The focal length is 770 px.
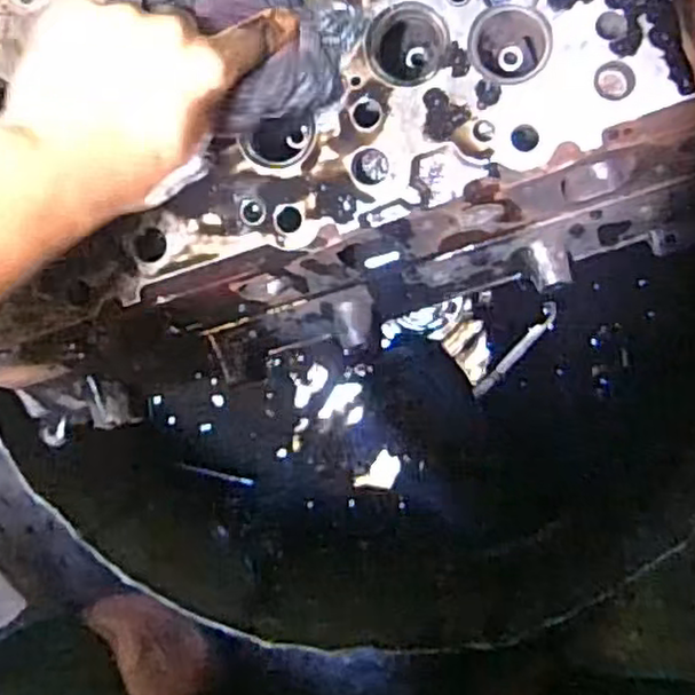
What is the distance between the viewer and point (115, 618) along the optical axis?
0.670 metres

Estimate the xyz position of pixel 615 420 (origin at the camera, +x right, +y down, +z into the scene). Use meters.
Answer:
(0.217, 0.054, 0.632)

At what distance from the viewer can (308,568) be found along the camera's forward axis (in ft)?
2.302

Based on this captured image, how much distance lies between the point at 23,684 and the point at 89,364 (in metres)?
0.253

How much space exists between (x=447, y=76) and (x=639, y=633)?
1.489ft

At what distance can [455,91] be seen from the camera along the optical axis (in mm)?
366

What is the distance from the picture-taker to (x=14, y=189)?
291 millimetres

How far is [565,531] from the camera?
25.28 inches

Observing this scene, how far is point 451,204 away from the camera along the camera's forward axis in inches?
15.21

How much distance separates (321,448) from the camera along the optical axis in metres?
0.702

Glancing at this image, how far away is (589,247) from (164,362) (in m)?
0.300

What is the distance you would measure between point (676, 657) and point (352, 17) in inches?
20.05

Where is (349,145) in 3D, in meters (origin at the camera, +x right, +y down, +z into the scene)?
(0.002, -0.105, 0.383)

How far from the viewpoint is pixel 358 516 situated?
0.702 metres

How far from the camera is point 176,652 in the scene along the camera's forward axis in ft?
2.326

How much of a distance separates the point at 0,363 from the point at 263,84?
9.56 inches

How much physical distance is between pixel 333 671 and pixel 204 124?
0.554 m

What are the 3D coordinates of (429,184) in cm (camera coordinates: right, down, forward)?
(4.2, -8.4, 38.0)
